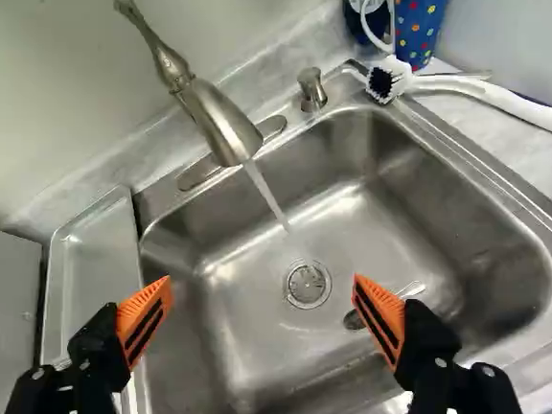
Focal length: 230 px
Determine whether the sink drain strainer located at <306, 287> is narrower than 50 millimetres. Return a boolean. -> false
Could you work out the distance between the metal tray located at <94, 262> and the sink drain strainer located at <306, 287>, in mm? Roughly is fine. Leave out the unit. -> 459
